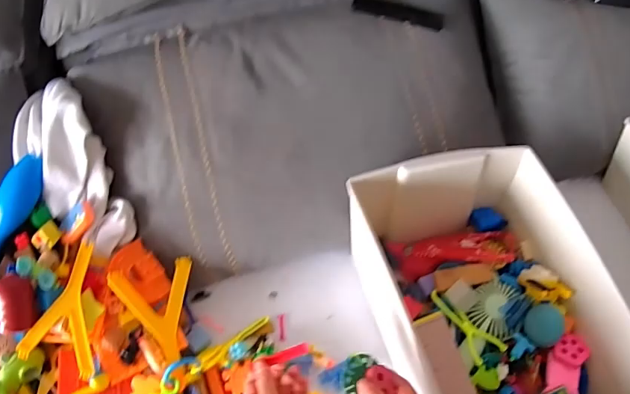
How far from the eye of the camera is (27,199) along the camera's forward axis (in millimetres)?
615

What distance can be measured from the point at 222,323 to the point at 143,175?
259mm

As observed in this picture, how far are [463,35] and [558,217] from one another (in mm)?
377

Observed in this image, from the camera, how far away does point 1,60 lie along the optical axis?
62.1 cm

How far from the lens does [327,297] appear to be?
2.327 feet

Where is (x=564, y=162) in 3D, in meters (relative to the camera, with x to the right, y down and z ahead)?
(0.504, -0.089, 0.843)

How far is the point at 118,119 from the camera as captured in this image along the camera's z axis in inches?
26.83

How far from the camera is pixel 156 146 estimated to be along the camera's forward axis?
2.188ft

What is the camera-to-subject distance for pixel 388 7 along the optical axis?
0.73m

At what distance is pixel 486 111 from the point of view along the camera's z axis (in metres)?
0.80

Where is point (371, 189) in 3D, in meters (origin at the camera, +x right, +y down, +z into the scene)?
(0.079, -0.011, 0.646)

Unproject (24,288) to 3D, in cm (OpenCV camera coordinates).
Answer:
(-41.3, 10.7, 54.8)

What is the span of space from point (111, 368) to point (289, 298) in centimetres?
29.5

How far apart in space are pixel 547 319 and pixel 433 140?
0.33 metres

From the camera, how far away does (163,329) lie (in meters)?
0.60

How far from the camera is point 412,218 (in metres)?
0.70
